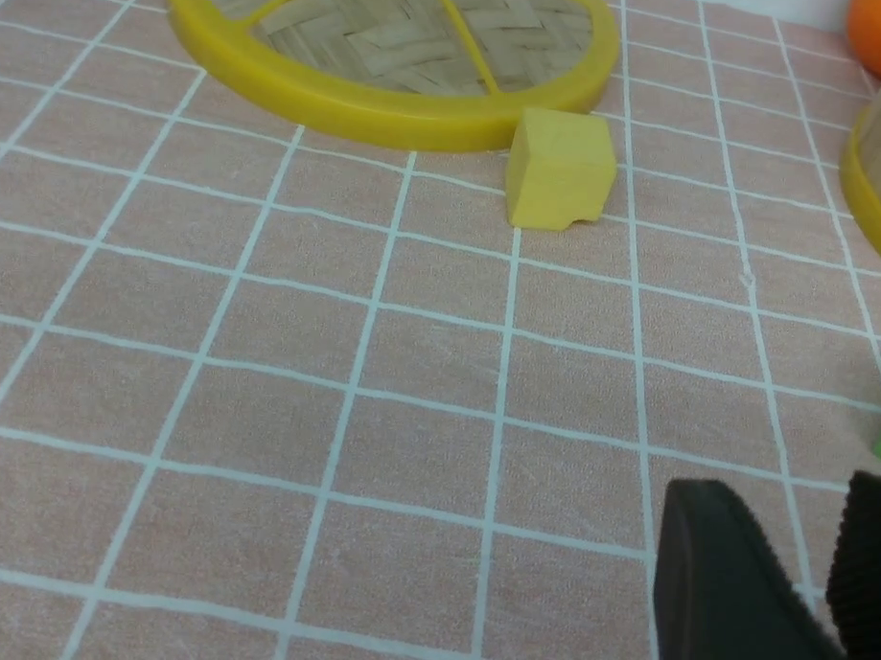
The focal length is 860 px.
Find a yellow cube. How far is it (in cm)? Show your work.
Location: (562, 155)
Edge pixels: (553, 230), (568, 113)
Size in pixels = sqrt((568 - 553)^2 + (230 - 113)^2) = 118 px
Real size: about 4.7 cm
Distance = focal length * real size / size in pixels = 860 * 4.7 / 118 = 34.3 cm
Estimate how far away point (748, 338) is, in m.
0.327
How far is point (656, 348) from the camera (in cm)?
31.3
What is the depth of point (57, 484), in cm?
22.9
